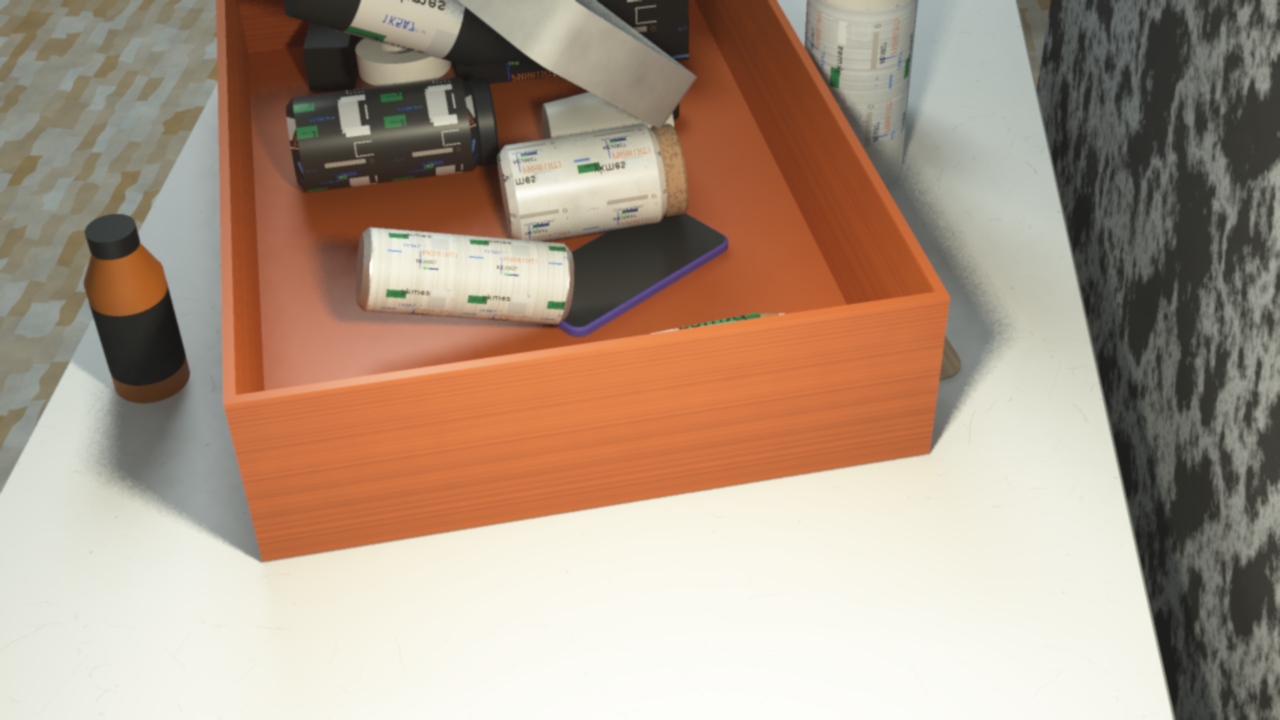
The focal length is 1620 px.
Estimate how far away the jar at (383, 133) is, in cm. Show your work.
True span ≈ 14.7 cm
Edges: (291, 146), (495, 119)
Span in pixels = sqrt((495 - 291)^2 + (146 - 119)^2) = 206 px
Depth = focal length * true span / span in pixels = 1620 * 14.7 / 206 = 115.6 cm
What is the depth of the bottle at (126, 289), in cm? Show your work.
True span ≈ 12.6 cm
Edges: (105, 215), (159, 400)
Span in pixels = sqrt((159 - 105)^2 + (400 - 215)^2) = 193 px
Depth = focal length * true span / span in pixels = 1620 * 12.6 / 193 = 105.8 cm
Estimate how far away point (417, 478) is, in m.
0.910
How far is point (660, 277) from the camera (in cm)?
110.6
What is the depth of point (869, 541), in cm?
93.2
